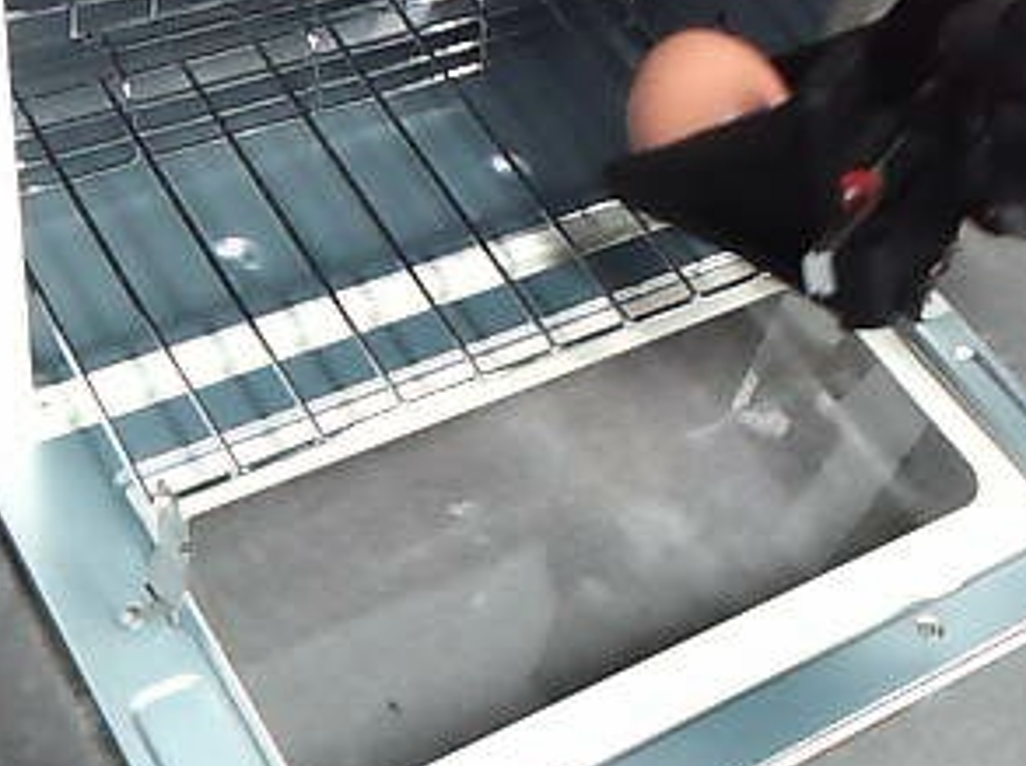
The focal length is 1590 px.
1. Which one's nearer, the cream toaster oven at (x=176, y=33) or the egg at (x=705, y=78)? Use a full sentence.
Looking at the cream toaster oven at (x=176, y=33) and the egg at (x=705, y=78), the camera sits closer to the egg.
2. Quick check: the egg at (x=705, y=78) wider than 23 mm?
yes
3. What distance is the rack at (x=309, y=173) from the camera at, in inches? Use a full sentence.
The distance from the camera to the rack at (x=309, y=173) is 20.5 in.
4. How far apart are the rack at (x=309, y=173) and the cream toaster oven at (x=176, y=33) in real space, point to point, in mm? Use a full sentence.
Between the rack at (x=309, y=173) and the cream toaster oven at (x=176, y=33), the distance is 67 mm.
